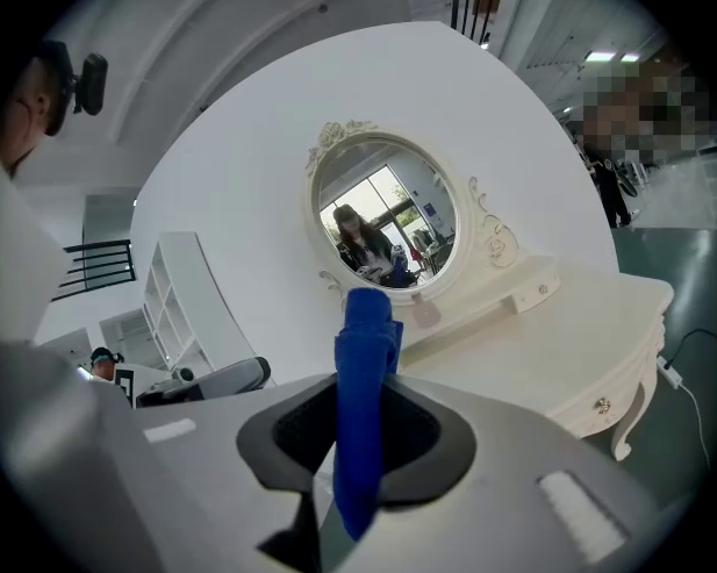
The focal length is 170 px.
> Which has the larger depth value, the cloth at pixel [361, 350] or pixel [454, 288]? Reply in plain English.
I'd go with pixel [454, 288].
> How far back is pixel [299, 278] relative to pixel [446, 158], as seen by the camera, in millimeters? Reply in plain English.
254 millimetres.
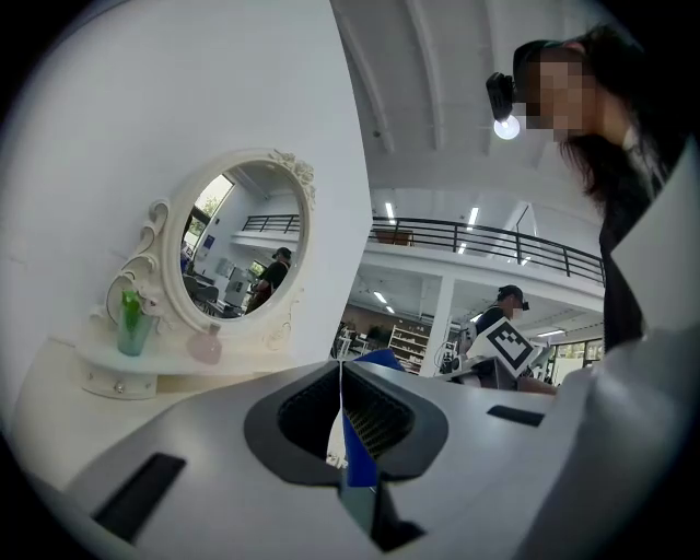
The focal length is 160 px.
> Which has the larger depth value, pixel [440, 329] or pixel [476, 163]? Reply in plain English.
I'd go with pixel [476, 163].
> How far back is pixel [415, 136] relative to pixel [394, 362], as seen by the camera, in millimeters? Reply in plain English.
3024 millimetres.
